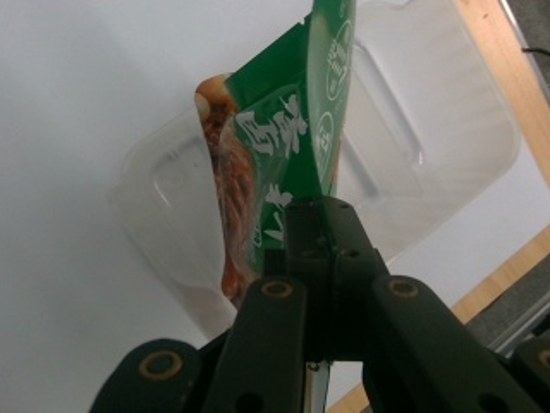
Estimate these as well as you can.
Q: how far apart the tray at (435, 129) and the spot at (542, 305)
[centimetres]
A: 119.9 cm
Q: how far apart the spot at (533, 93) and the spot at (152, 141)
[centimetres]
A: 37.2 cm
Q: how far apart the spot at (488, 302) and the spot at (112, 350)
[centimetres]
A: 34.6 cm
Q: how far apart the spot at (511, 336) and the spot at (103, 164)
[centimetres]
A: 132.0 cm
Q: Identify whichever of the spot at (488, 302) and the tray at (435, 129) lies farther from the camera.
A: The spot at (488, 302)
